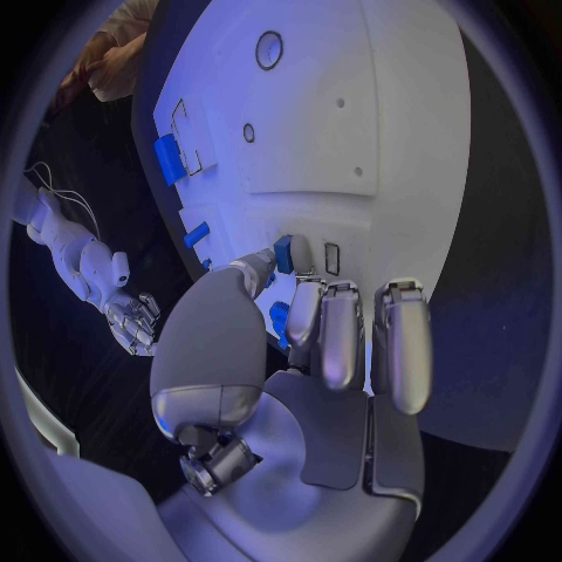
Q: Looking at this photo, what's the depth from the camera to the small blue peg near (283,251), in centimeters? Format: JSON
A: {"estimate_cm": 12.2}
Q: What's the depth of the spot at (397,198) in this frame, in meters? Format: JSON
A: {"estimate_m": 0.072}
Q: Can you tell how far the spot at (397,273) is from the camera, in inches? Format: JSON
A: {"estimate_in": 3.7}
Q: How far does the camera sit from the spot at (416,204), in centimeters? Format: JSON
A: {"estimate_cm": 6.6}
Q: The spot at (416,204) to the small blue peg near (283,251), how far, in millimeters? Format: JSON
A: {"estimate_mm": 94}
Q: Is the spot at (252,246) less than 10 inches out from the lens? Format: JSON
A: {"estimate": true}
